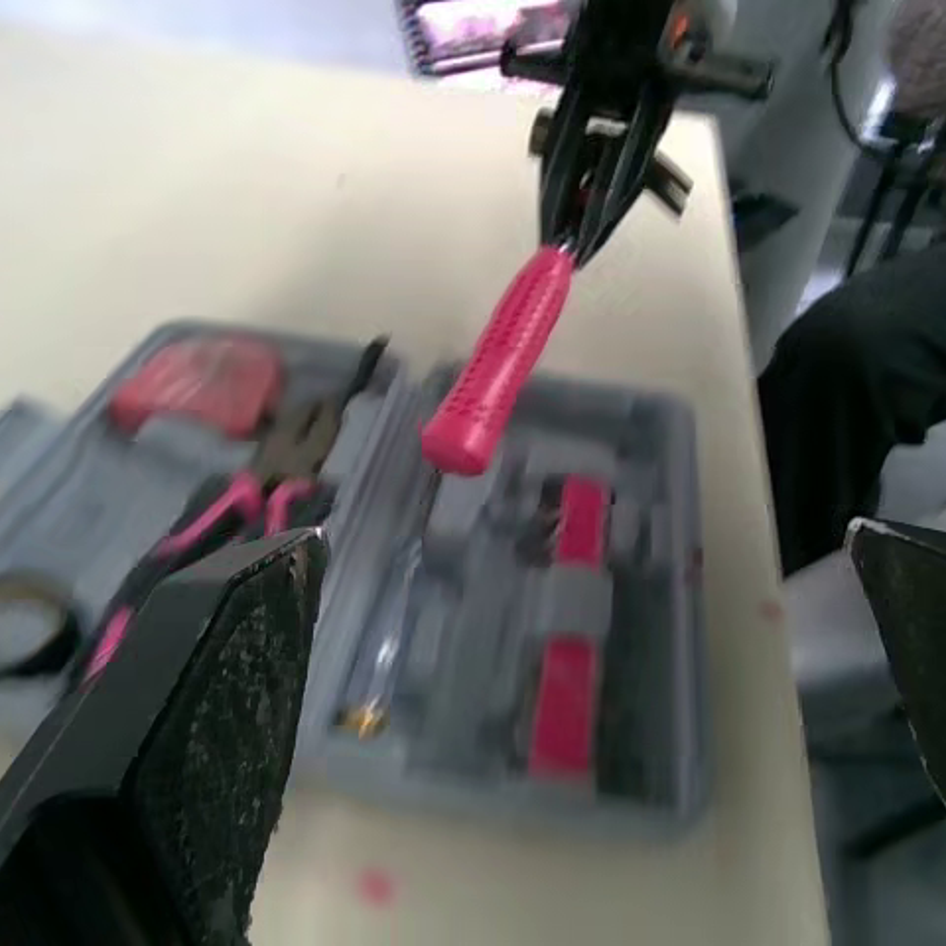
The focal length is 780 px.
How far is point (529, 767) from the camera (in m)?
0.21
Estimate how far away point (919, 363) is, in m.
0.85
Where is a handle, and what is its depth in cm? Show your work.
Pixel: (462, 434)
Opposite edges: (475, 346), (528, 373)
Apparent span = sqrt((528 - 475)**2 + (373 - 346)**2) = 59 px
Real span ~ 1.9 cm
Distance = focal length * real span / apparent span = 780 * 1.9 / 59 = 25.1 cm
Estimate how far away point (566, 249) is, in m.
0.29
